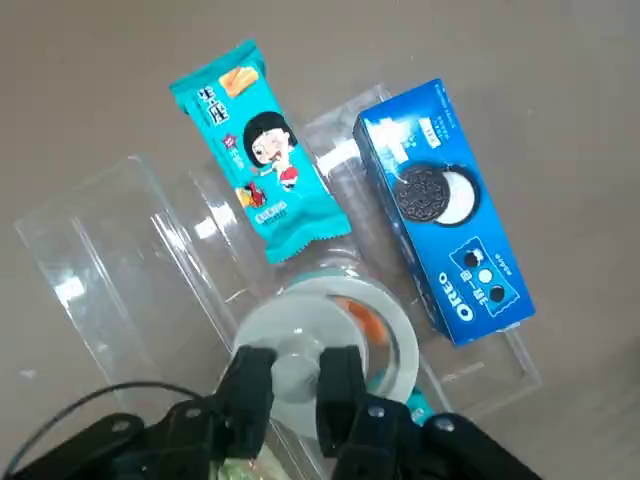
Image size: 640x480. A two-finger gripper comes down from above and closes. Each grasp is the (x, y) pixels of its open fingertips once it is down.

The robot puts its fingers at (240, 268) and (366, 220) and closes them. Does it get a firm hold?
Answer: No

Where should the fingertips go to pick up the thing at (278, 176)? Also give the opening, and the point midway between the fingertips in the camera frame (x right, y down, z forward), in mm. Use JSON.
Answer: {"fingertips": [[219, 188], [314, 136]], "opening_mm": 69, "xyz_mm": [-36, -52, 247]}

